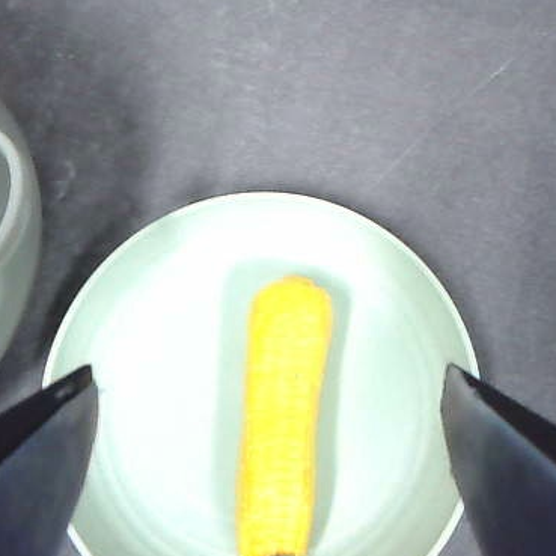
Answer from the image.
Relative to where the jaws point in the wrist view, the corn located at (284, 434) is 0.104 m down.
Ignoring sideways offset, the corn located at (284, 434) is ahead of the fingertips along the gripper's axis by 0.124 m.
